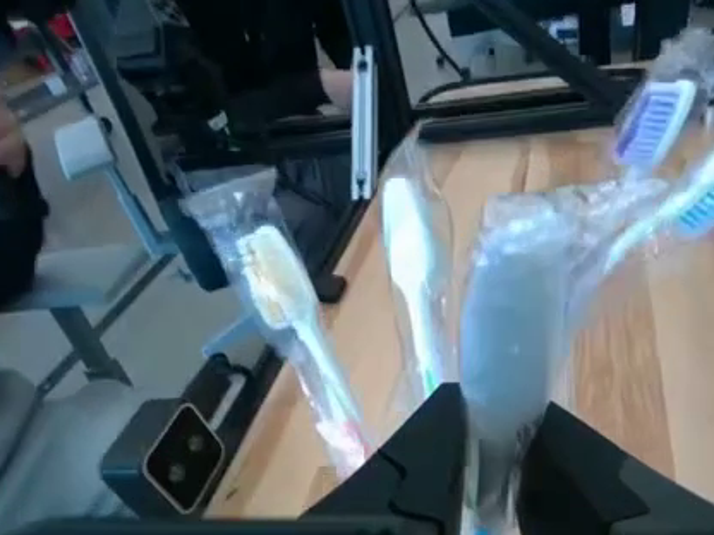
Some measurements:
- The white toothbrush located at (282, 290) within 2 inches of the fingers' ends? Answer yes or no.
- no
